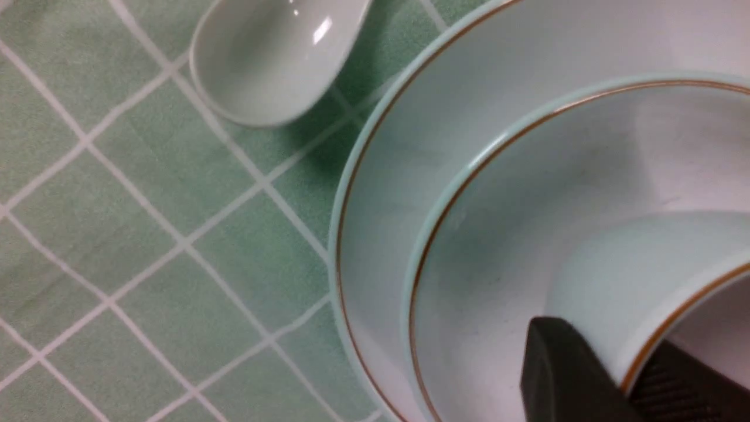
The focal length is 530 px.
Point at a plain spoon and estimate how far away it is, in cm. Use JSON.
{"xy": [272, 44], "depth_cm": 16.3}
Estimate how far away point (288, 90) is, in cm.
15.8
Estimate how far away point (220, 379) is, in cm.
20.9
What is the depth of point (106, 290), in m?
0.200
